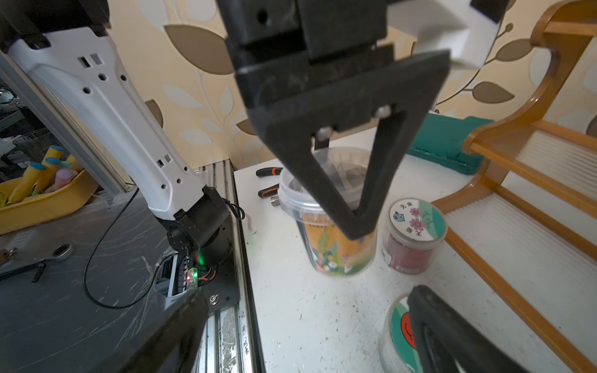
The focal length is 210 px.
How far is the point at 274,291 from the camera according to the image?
34.6cm

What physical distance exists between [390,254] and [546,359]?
198mm

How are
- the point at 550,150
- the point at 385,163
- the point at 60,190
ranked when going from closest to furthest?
the point at 385,163 → the point at 550,150 → the point at 60,190

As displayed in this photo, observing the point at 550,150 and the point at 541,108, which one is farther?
the point at 541,108

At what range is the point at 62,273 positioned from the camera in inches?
16.30

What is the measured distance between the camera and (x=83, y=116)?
0.701ft

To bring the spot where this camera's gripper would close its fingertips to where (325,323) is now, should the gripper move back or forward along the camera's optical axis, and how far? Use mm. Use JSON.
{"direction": "forward", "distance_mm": 210}

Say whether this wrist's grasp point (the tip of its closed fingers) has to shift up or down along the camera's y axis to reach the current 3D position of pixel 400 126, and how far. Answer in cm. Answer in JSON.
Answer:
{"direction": "up", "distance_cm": 7.0}

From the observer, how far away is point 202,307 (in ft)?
0.331

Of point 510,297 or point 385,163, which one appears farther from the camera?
point 510,297

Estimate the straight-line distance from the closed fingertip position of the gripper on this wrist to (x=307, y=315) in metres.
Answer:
0.259

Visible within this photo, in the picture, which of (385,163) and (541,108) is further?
(541,108)

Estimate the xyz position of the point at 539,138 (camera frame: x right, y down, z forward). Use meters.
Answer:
(0.339, -0.058, 0.299)

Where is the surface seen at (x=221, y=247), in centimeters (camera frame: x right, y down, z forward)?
(-14.6, 10.8, 37.2)

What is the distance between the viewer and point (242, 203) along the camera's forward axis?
0.502 m

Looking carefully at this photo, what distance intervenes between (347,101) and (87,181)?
0.788m

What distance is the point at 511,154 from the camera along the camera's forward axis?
28.4cm

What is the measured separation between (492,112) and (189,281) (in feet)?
2.631

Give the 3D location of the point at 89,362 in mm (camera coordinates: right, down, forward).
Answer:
(-309, 242, 301)

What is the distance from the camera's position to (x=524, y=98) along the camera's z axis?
49.0 centimetres

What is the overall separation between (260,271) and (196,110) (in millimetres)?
417

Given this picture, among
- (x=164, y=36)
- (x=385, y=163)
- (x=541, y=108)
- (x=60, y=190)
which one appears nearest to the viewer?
(x=385, y=163)

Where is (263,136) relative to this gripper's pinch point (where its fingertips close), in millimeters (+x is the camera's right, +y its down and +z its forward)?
(-13, -65, -28)

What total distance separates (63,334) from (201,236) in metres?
0.275

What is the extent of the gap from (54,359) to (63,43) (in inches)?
16.12

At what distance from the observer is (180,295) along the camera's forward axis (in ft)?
1.136

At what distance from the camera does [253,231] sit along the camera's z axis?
438 millimetres
